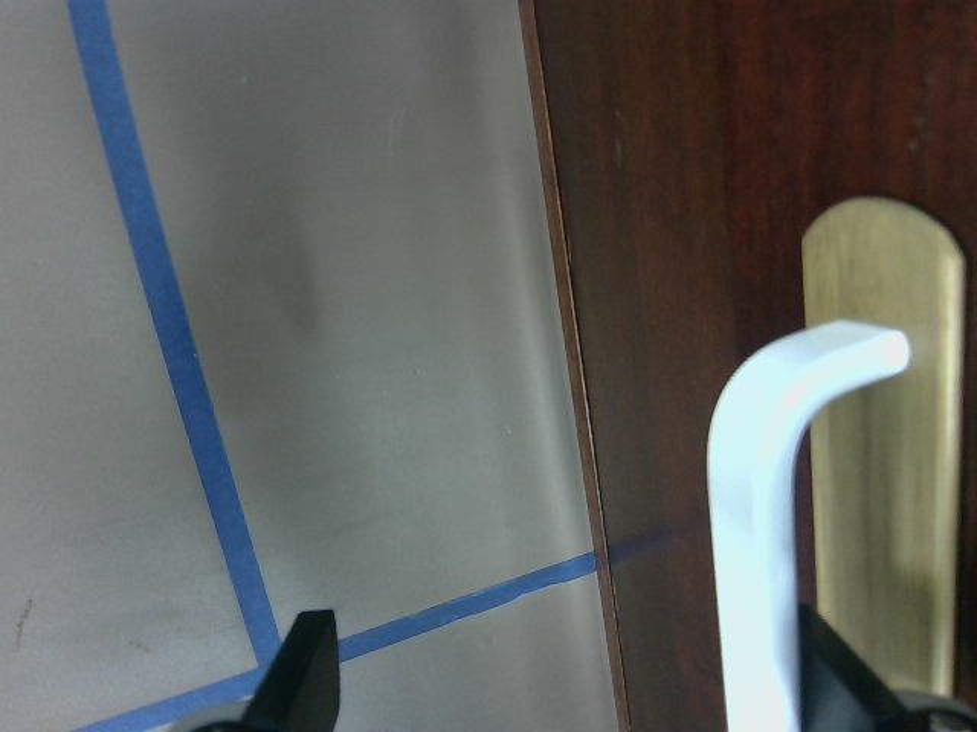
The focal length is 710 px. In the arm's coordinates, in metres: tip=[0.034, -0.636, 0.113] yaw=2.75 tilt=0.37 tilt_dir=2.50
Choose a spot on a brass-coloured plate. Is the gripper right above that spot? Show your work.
Brass-coloured plate: pixel (883, 266)
Spot straight below the gripper: (419, 464)
Error right in the image ≈ 0.043 m
Error up in the image ≈ 0.080 m
Image right, in the arm's axes = (cos(yaw), sin(yaw)) = (cos(2.75), sin(2.75)) = (-0.924, 0.382)
Image up, in the arm's axes = (-sin(yaw), cos(yaw)) = (-0.382, -0.924)
Move = error right × image right + error up × image up = 0.043 × (-0.924, 0.382) + 0.080 × (-0.382, -0.924) = (-0.070, -0.057) m
Target = tip + move = (0.034, -0.636) + (-0.070, -0.057) = (-0.036, -0.693) m
Distance to move = √((-0.070)² + (-0.057)²) = 0.090 m
Lined up (within 0.02 m)? 0.090 ≥ 0.02, so no
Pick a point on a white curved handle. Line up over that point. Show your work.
White curved handle: pixel (791, 377)
Spot straight below the gripper: (419, 464)
Error right in the image ≈ 0.023 m
Error up in the image ≈ 0.063 m
Image right, in the arm's axes = (cos(yaw), sin(yaw)) = (cos(2.75), sin(2.75)) = (-0.924, 0.382)
Image up, in the arm's axes = (-sin(yaw), cos(yaw)) = (-0.382, -0.924)
Move = error right × image right + error up × image up = 0.023 × (-0.924, 0.382) + 0.063 × (-0.382, -0.924) = (-0.045, -0.049) m
Target = tip + move = (0.034, -0.636) + (-0.045, -0.049) = (-0.011, -0.685) m
Distance to move = √((-0.045)² + (-0.049)²) = 0.067 m
Already lined up (within 0.02 m)? 0.067 ≥ 0.02, so no
